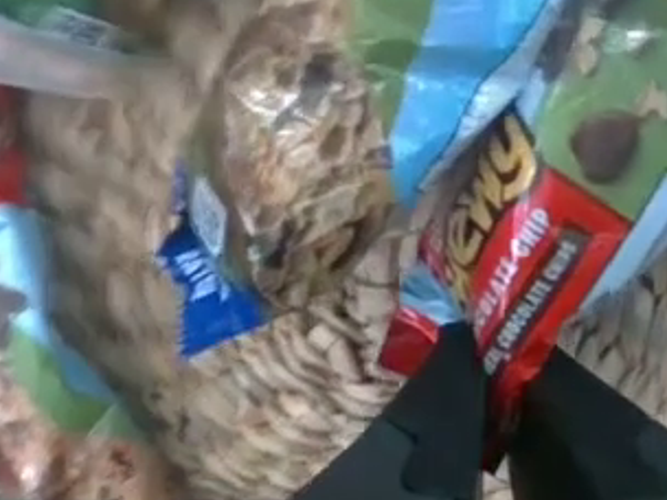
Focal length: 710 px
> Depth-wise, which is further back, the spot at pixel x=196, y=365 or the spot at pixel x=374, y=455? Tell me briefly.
The spot at pixel x=196, y=365, I'd say.
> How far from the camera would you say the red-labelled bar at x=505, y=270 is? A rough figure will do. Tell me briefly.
8 centimeters.
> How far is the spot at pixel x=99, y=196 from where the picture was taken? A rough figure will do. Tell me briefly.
14 centimeters, roughly.
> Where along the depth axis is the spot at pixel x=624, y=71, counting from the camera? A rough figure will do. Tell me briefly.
Estimated at 7 centimeters.
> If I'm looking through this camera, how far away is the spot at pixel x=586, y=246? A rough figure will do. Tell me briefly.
I'd say 8 centimeters.
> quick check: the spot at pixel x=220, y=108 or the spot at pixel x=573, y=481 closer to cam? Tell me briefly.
That would be the spot at pixel x=573, y=481.
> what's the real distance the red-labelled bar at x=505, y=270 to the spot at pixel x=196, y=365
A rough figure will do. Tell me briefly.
Around 8 centimeters, point to point.
